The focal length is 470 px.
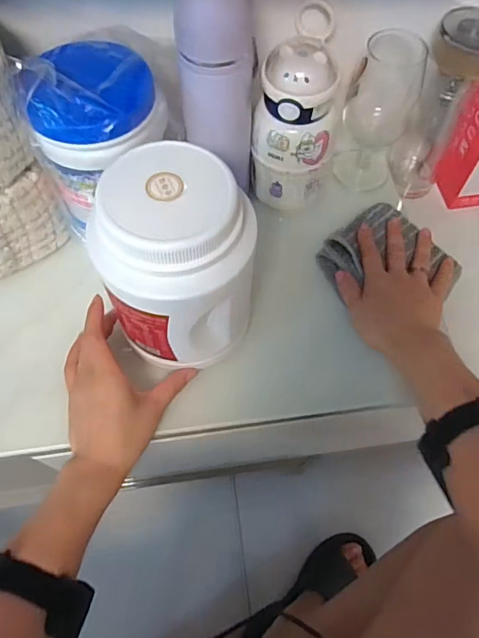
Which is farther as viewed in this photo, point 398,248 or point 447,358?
point 398,248

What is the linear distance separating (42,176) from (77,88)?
109mm

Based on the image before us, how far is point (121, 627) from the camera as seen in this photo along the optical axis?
0.73 m

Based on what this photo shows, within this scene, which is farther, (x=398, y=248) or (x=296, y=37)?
(x=398, y=248)

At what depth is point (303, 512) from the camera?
0.84m

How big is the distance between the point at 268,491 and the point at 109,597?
305 mm

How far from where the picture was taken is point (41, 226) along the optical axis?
493 millimetres

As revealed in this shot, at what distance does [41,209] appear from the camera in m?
0.48

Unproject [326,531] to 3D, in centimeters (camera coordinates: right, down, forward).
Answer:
(15.3, 37.8, 82.6)

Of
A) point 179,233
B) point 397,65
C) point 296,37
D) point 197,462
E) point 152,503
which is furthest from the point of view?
point 152,503

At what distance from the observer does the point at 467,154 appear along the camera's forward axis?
0.53m

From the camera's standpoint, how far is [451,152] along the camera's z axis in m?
0.55

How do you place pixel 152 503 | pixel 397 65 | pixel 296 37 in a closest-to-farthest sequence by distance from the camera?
pixel 296 37
pixel 397 65
pixel 152 503

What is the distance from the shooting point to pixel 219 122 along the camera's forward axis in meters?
0.44

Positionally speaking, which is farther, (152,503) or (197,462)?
(152,503)

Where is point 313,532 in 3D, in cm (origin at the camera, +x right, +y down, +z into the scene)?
(13.1, 37.9, 82.6)

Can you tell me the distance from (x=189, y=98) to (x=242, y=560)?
70.3 centimetres

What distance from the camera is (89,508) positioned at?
0.36 m

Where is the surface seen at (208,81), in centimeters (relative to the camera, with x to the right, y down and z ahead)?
(-2.6, -20.3, 41.0)

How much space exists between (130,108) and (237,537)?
0.69m

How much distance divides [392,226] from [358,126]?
117mm

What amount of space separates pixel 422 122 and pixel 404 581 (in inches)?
18.98

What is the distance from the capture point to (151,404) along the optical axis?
420mm
